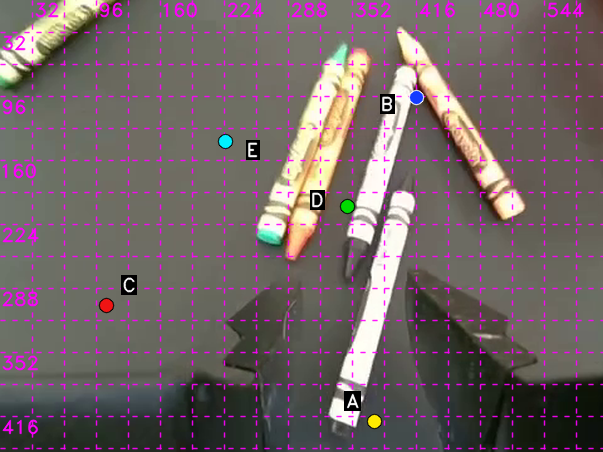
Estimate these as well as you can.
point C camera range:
13.5 centimeters
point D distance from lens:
15.0 centimeters
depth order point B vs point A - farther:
Point B
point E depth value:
15.9 centimeters
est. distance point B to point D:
5.9 centimeters
